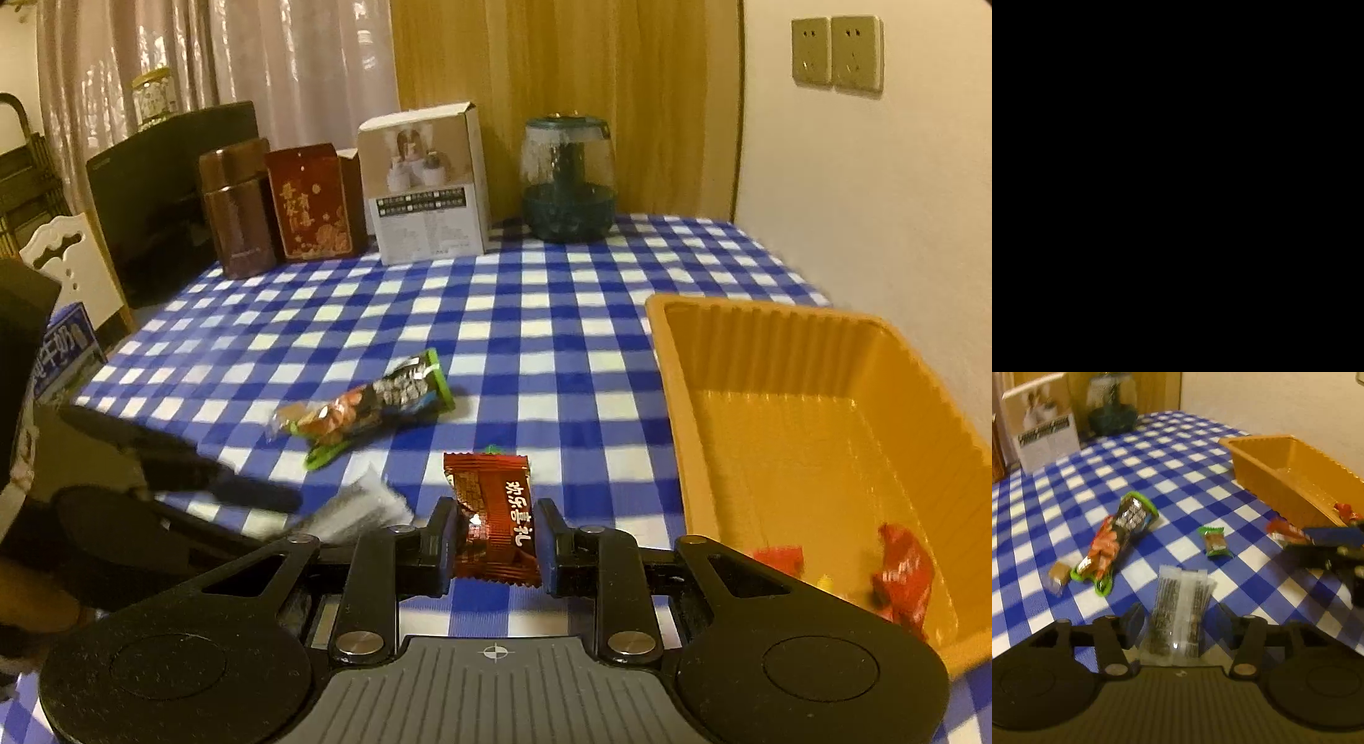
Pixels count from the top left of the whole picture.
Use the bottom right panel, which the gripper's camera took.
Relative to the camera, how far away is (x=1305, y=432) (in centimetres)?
37.8

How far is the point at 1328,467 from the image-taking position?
308mm

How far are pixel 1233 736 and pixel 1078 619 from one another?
175 millimetres

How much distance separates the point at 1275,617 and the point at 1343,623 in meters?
0.085

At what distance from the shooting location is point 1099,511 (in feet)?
0.890

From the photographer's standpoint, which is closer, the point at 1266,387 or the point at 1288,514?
the point at 1288,514

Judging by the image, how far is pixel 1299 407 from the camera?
34.9cm

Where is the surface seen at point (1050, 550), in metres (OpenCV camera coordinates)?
(-0.150, -0.008, 0.228)

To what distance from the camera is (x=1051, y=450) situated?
351 mm

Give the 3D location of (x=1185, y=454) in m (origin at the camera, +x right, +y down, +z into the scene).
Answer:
(0.013, -0.197, 0.385)

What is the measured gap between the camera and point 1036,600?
0.184 m

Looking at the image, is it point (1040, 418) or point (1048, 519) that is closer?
point (1048, 519)

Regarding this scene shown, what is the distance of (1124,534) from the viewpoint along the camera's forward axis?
0.208 m

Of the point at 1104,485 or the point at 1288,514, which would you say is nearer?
the point at 1288,514

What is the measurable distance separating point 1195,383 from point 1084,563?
0.652 m

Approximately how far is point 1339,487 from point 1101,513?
399 millimetres

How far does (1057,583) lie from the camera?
0.193 metres
